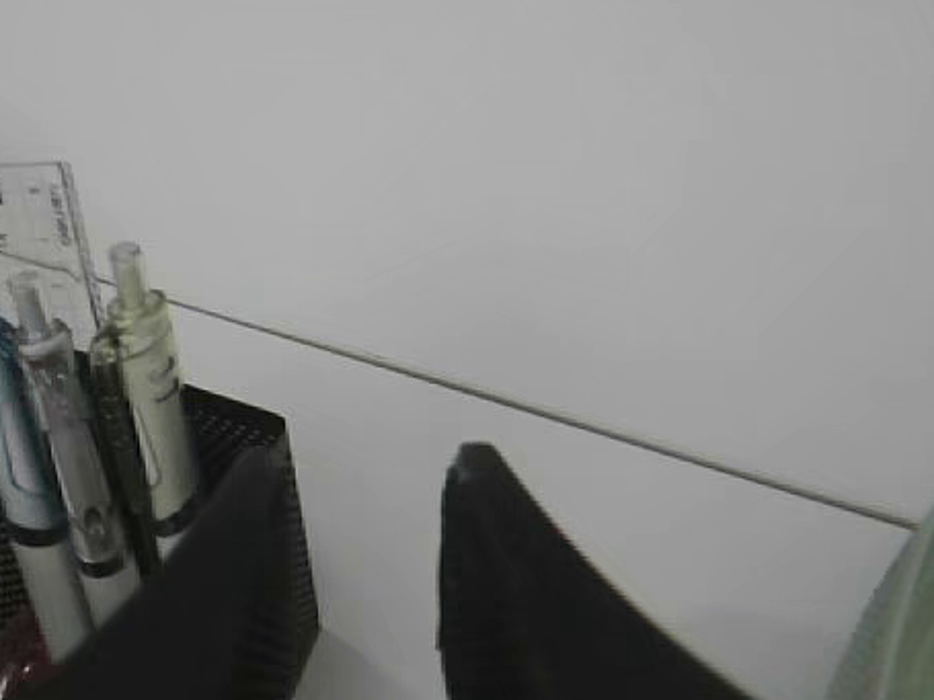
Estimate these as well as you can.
Exercise: find the lateral displacement from the fingertips to the holder near (x=261, y=499). No need to be exact. Spell it out. one centimetre to the left
